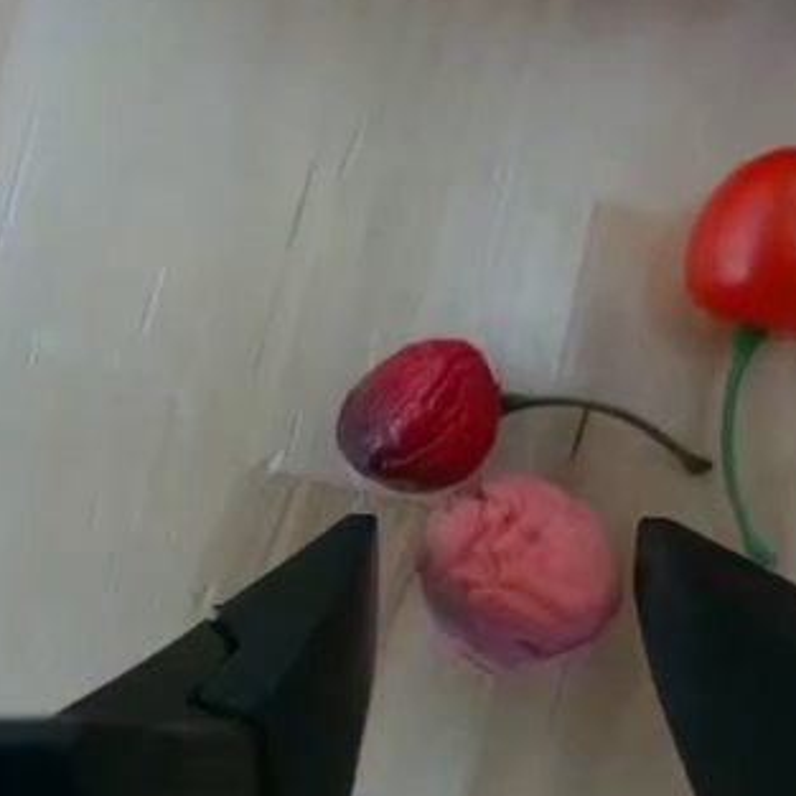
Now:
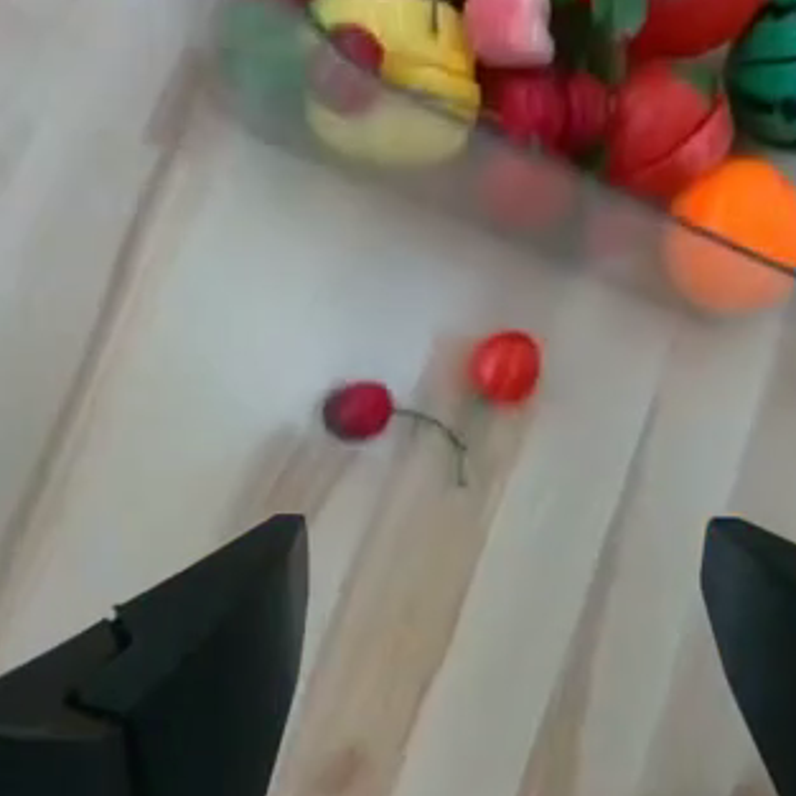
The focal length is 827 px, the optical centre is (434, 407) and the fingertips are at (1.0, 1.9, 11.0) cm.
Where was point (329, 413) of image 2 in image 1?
[357, 431]
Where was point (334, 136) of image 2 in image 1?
out of view
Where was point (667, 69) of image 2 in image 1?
out of view
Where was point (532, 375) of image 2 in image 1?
out of view
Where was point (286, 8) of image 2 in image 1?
out of view
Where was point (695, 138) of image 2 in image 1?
out of view
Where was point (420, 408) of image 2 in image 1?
[582, 386]
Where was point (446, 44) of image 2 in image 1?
out of view
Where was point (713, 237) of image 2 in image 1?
out of view
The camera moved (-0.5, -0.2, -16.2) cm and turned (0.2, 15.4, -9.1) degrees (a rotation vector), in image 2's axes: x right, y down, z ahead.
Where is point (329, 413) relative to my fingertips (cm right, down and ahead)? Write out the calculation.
In image 1: (357, 431)
Lens distortion: small
Corrected for the turn = (357, 431) rotated by (-0.2, -15.4, 9.1) degrees = (119, 404)
Parallax in x = 119 - 329 = -210 px
Pixels from centre = 119 - 434 = -315 px
Depth = (focal length * move right - pixels from centre * move ahead) / parallax = (827 * (-0.5) - (-315) * (-16.2)) / (-210) = (-413.5 - 5103) / (-210) = -5516.5 / (-210) = 26.3 cm
Right of the camera = (x - centre x) * depth / focal length = (329 - 434) * 26.3 / 827 = -3.3 cm
Down from the camera = (y - centre y) * depth / focal length = (413 - 407) * 26.3 / 827 = 0.2 cm
From the fingertips = (right, down, depth) - fingertips = (-3.3, 0.2, 26.3) - (1.0, 1.9, 11.0) = (-4.3, -1.7, 15.3) cm
Between the fingers? no
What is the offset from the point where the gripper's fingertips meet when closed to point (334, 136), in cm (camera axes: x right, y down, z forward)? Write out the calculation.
In image 1: out of view, so can't triangulate
Estimated depth ≈ 25.0 cm
Right of the camera = (x - centre x) * depth / focal length = (334 - 434) * 25.0 / 827 = -3.0 cm
Down from the camera = (y - centre y) * depth / focal length = (136 - 407) * 25.0 / 827 = -8.2 cm
From the fingertips = (right, down, depth) - fingertips = (-3.0, -8.2, 25.0) - (1.0, 1.9, 11.0) = (-4.0, -10.1, 14.0) cm
Between the fingers? no
